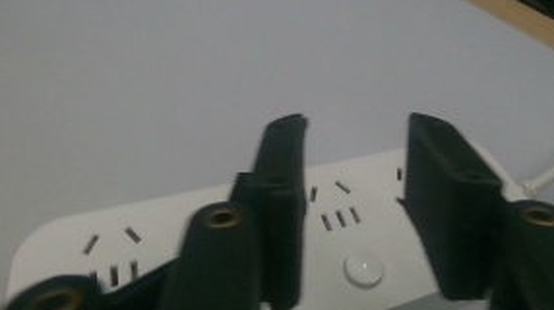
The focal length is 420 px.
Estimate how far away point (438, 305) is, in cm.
16.3
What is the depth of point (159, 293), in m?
0.068
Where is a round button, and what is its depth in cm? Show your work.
Location: (361, 264)
Endpoints: (343, 269), (382, 269)
Size in pixels = 382 - 343 = 39 px
True size: about 1.4 cm
Depth = focal length * true size / size in pixels = 420 * 1.4 / 39 = 15.1 cm
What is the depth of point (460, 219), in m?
0.077
